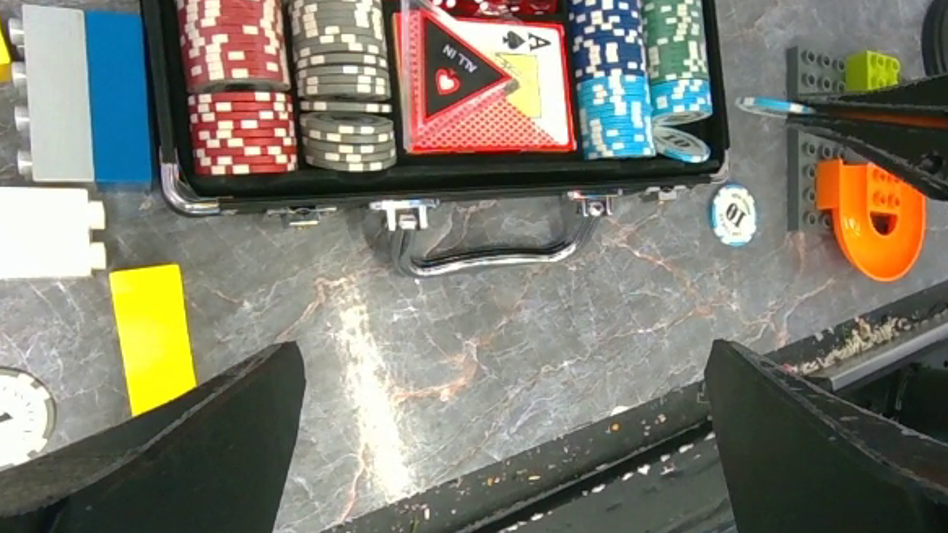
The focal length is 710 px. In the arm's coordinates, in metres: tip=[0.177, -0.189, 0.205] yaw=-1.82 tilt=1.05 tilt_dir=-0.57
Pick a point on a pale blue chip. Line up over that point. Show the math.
Pale blue chip: at (769, 108)
Where the gripper would land: (303, 347)
Gap right in the picture ≈ 0.188 m
Gap up in the picture ≈ 0.110 m
Picture right, in the arm's axes = (cos(yaw), sin(yaw)) = (cos(-1.82), sin(-1.82)) = (-0.247, -0.969)
Picture up, in the arm's axes = (-sin(yaw), cos(yaw)) = (0.969, -0.247)
Move = gap right × picture right + gap up × picture up = 0.188 × (-0.247, -0.969) + 0.110 × (0.969, -0.247) = (0.060, -0.209) m
Target = tip + move = (0.177, -0.189) + (0.060, -0.209) = (0.237, -0.398) m
Distance to move = √(0.060² + (-0.209)²) = 0.217 m
Lined up to begin with (within 0.02 m)? 0.217 ≥ 0.02, so no
